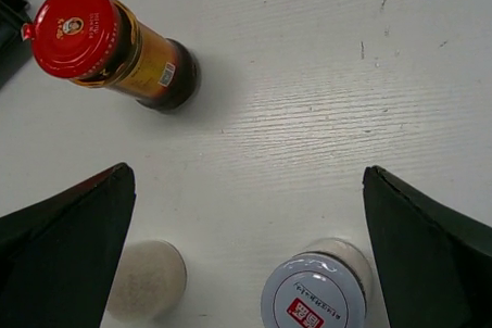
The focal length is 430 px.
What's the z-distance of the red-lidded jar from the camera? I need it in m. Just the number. 0.271
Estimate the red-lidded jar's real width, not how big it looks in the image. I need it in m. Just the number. 0.058
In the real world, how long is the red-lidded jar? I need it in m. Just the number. 0.137
